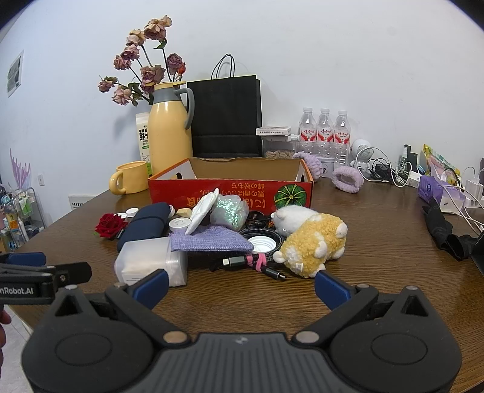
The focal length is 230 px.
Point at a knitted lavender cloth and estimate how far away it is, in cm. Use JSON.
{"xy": [212, 238], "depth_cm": 26.8}
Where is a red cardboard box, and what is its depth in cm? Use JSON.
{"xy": [268, 183], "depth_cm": 38.7}
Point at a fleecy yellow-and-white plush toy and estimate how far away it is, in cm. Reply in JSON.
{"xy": [316, 239], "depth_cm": 24.4}
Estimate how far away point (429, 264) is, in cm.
25.2
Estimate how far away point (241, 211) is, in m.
0.353
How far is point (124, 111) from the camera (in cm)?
84.1
